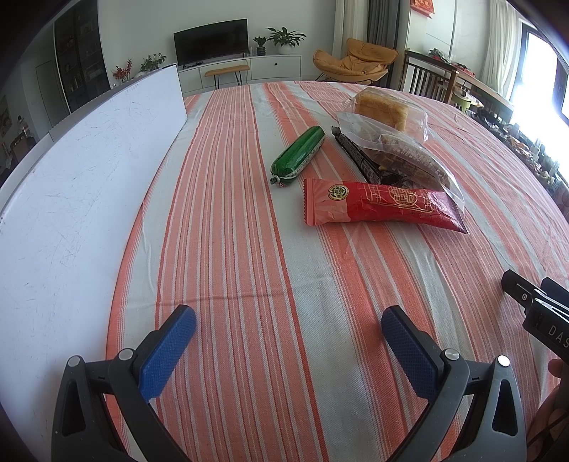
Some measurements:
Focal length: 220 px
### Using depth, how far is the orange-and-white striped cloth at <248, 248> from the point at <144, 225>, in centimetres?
Around 9.6 cm.

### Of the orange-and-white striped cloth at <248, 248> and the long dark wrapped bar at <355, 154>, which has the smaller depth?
Pretty sure it's the orange-and-white striped cloth.

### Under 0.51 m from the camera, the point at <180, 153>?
yes

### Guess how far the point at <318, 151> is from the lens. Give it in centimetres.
Maybe 21.1 cm.

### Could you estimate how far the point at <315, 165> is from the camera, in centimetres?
Estimated at 19.5 cm.

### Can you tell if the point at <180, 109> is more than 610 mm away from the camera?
no

